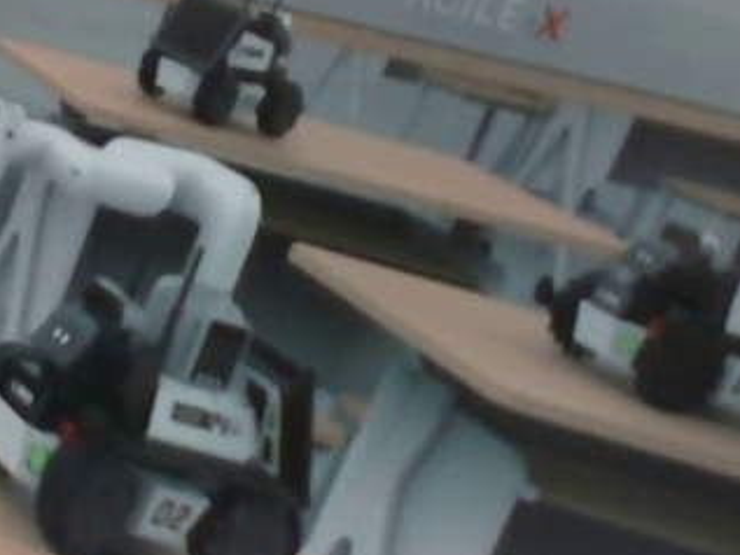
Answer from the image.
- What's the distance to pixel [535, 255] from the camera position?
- About 179 millimeters
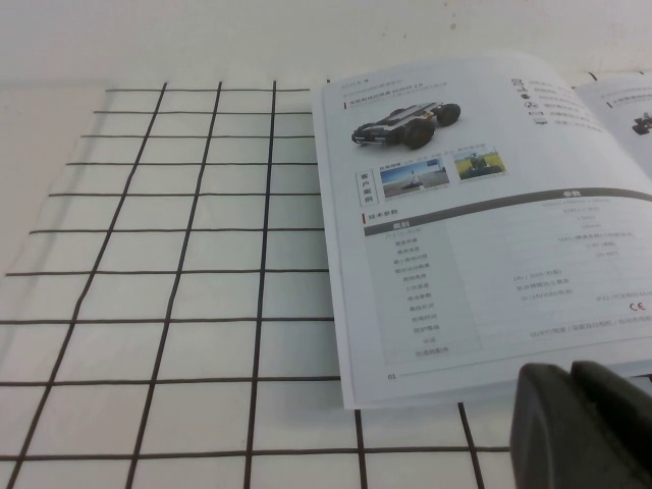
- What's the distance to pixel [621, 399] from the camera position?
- About 94 millimeters
